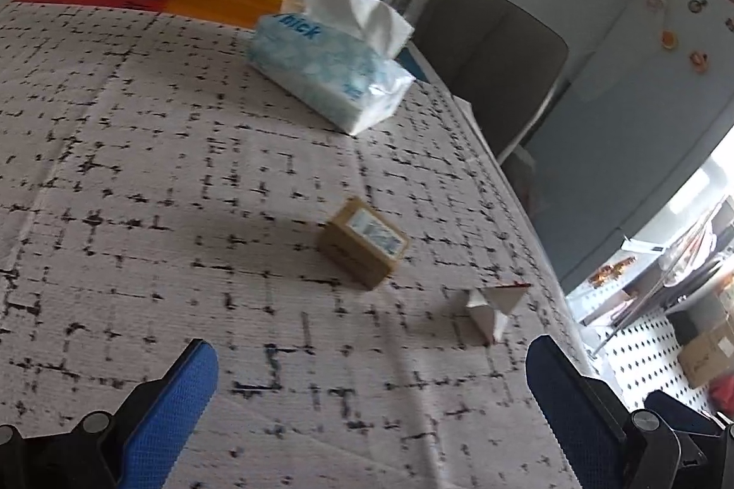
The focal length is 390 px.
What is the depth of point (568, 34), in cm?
99.0
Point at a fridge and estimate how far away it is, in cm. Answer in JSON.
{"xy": [673, 81], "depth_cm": 78.7}
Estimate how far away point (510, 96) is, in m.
0.741
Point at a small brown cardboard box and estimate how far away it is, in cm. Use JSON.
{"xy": [364, 241], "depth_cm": 21.9}
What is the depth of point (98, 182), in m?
0.194
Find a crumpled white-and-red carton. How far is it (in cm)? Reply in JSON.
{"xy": [489, 311], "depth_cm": 24.8}
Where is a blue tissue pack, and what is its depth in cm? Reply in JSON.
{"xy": [333, 69], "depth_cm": 31.7}
